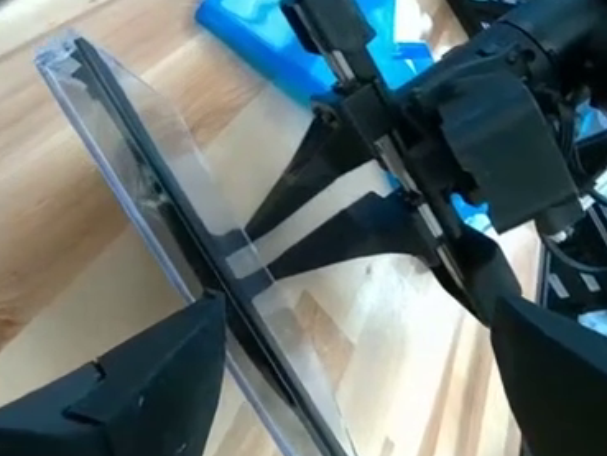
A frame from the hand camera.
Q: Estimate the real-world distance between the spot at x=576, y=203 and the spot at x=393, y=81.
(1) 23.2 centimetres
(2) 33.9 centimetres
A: (1)
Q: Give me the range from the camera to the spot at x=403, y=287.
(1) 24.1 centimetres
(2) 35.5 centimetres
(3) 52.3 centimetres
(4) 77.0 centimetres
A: (2)
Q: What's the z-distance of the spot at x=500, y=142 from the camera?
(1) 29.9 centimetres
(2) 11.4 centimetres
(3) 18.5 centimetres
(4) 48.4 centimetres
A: (3)
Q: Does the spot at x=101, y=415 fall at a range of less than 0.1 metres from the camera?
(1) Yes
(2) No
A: (1)
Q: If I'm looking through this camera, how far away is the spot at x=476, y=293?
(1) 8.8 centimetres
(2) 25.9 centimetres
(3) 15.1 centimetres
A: (2)
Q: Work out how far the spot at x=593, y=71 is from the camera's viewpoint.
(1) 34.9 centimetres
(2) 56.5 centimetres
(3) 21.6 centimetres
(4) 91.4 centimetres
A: (3)
